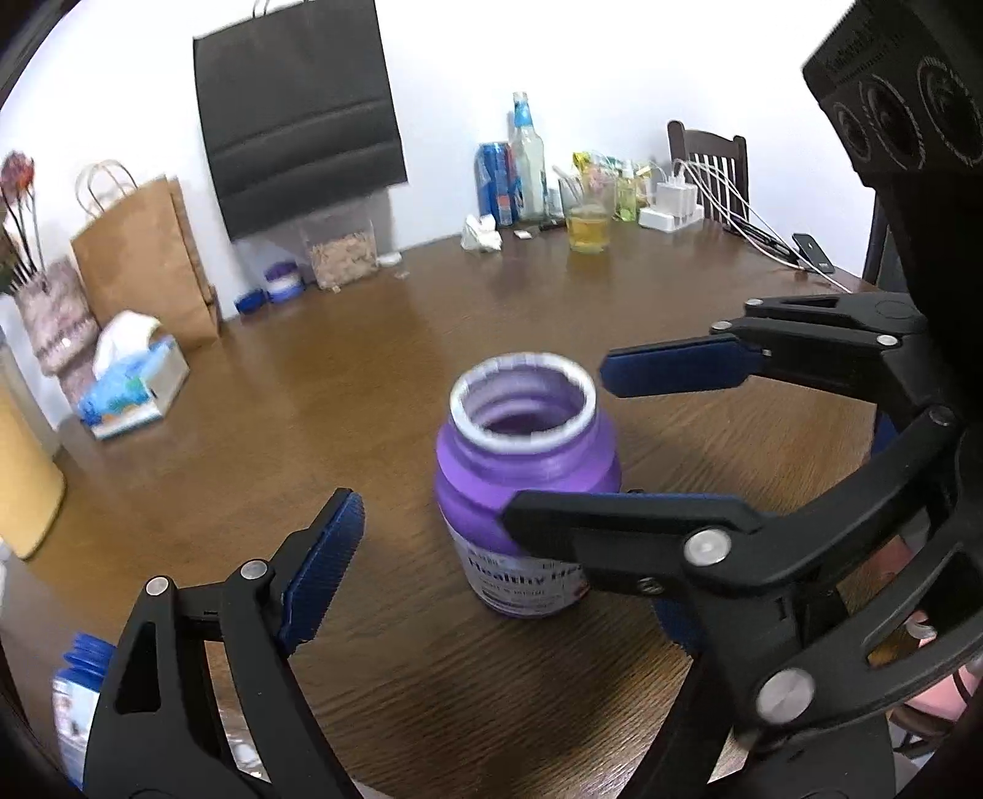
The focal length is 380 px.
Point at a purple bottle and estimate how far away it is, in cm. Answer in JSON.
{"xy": [527, 423], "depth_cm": 13.0}
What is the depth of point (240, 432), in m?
0.263
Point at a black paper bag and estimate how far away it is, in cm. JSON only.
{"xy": [295, 98], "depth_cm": 31.3}
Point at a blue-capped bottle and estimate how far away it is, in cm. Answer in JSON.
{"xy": [527, 145], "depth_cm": 58.8}
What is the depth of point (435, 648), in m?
0.133
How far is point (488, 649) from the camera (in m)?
0.131
